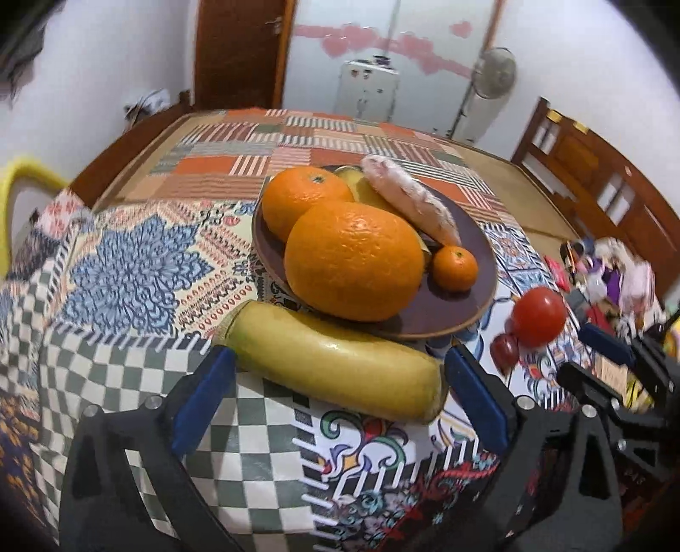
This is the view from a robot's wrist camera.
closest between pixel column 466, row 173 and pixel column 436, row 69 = pixel column 466, row 173
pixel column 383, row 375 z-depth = 10.6 cm
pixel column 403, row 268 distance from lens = 10.7 cm
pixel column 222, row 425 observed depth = 10.5 cm
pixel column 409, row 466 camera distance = 10.5 cm
